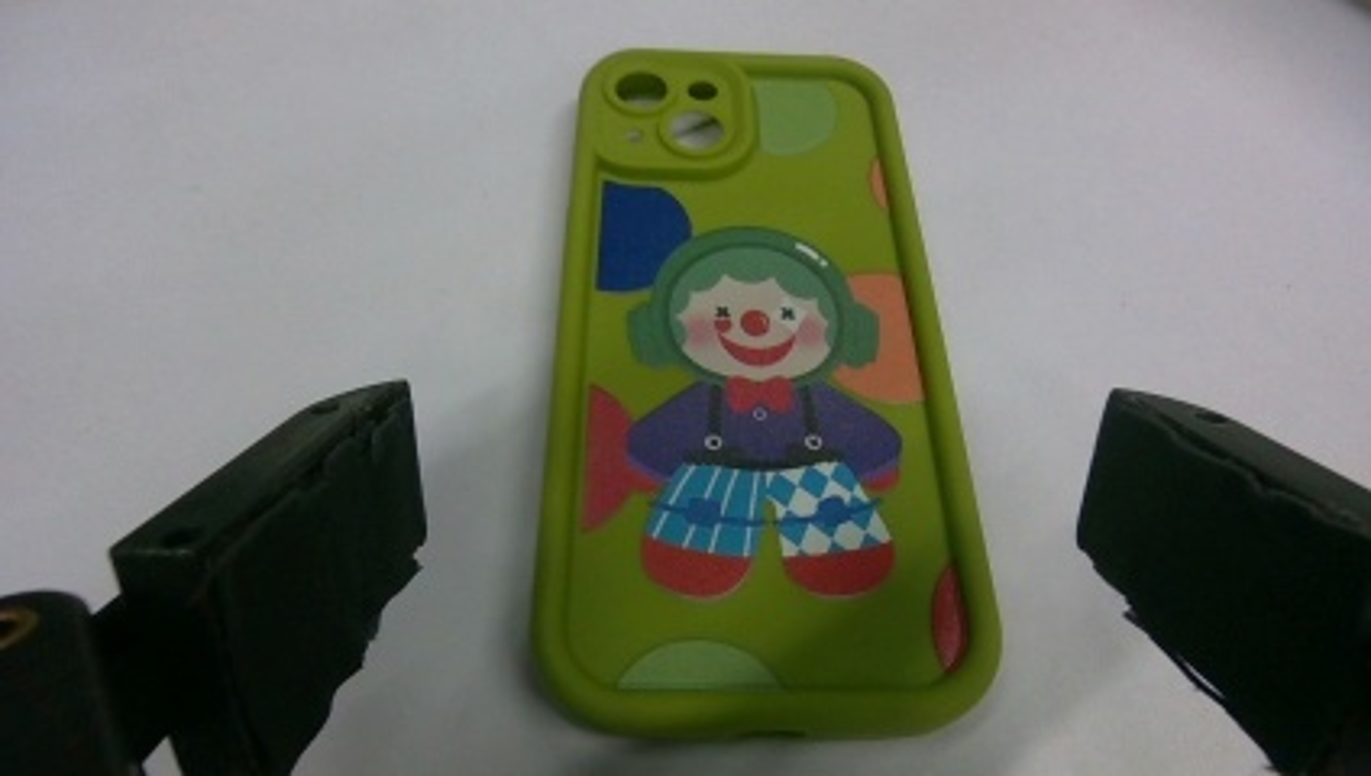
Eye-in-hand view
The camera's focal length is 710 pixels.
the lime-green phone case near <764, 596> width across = 7.4 cm
